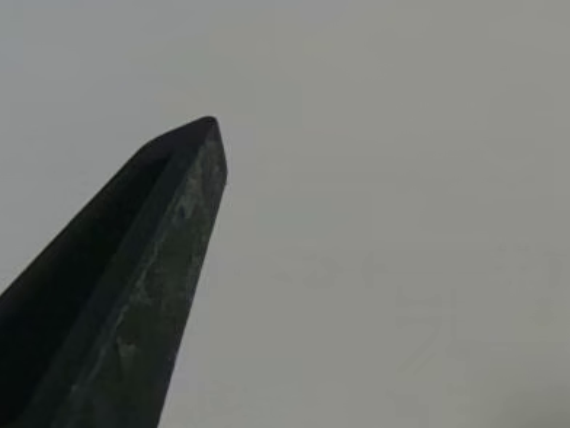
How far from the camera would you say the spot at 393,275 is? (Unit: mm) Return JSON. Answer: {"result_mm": 252}
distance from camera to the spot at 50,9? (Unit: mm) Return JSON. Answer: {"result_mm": 387}
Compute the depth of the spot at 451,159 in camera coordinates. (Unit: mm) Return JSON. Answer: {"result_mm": 281}
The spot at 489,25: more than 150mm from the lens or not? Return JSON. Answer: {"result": true}
